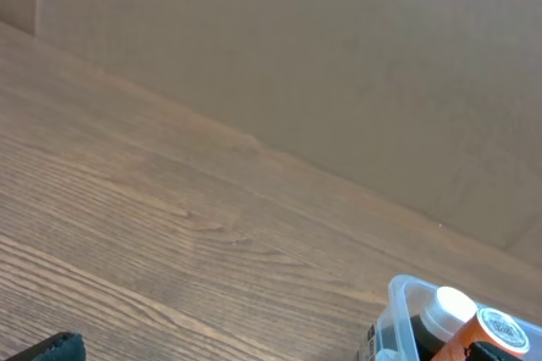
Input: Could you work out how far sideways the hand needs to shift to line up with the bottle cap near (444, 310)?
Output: Taken left-right from the claw, the bottle cap near (444, 310) is located 104 millimetres to the right.
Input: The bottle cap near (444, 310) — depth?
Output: The range from the camera to the bottle cap near (444, 310) is 237 millimetres.
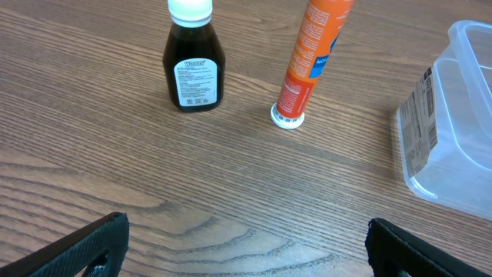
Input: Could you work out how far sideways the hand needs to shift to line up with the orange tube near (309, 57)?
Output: Taken left-right from the claw, the orange tube near (309, 57) is located 46 millimetres to the right.
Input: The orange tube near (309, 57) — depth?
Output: The range from the camera to the orange tube near (309, 57) is 182 millimetres.
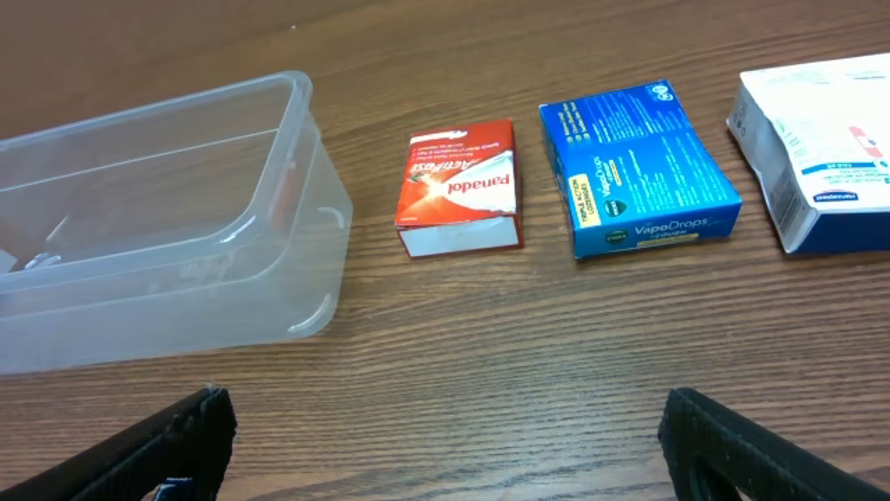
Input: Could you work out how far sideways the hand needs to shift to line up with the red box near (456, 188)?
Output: Taken left-right from the claw, the red box near (456, 188) is located 8 millimetres to the right.
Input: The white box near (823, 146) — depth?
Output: The range from the camera to the white box near (823, 146) is 207 millimetres.
